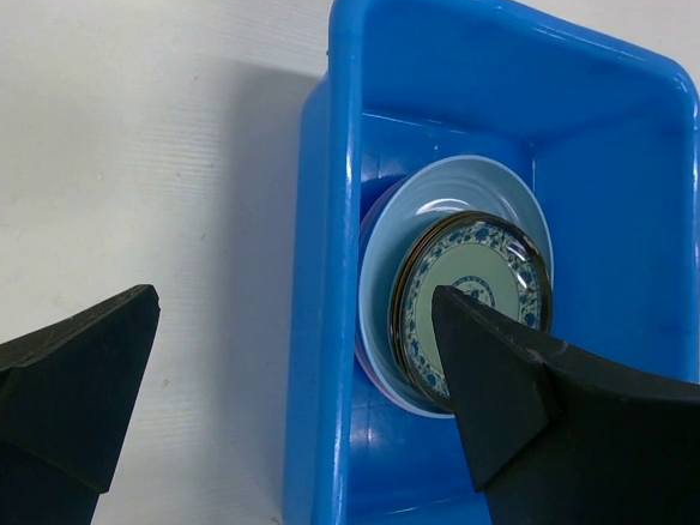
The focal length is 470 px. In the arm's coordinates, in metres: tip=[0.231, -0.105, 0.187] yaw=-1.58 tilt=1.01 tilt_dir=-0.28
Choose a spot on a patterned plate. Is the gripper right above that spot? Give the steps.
Patterned plate: at (475, 252)
Where the gripper would land: (203, 285)
Error right in the image ~ 0.201 m
Error up in the image ~ 0.024 m
Image right, in the arm's axes = (cos(yaw), sin(yaw)) = (cos(-1.58), sin(-1.58)) = (-0.009, -1.000)
Image up, in the arm's axes = (-sin(yaw), cos(yaw)) = (1.000, -0.009)
Move = error right * image right + error up * image up = 0.201 * (-0.009, -1.000) + 0.024 * (1.000, -0.009) = (0.022, -0.201) m
Goal = tip + move = (0.231, -0.105) + (0.022, -0.201) = (0.253, -0.306) m
Length of the move = sqrt(0.022**2 + (-0.201)**2) = 0.202 m
Lined up (within 0.02 m)? 0.202 >= 0.02, so no
